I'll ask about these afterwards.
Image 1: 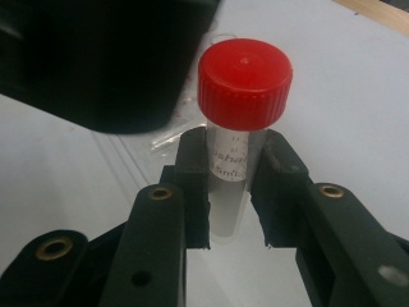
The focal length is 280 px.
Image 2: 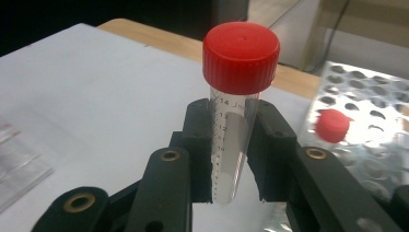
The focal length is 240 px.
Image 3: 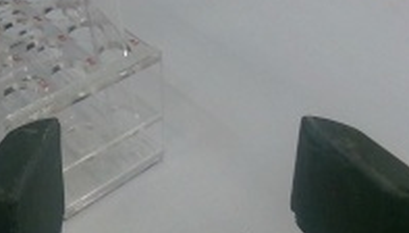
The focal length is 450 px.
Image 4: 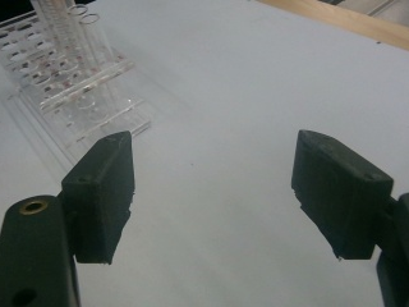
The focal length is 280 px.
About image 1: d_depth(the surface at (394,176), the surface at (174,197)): 14.5 cm
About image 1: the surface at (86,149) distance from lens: 24.4 cm
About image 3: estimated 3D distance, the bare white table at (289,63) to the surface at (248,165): 10.1 cm
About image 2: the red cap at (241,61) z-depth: 5.1 cm
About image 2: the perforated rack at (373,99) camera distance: 25.0 cm
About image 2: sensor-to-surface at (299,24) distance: 218.6 cm
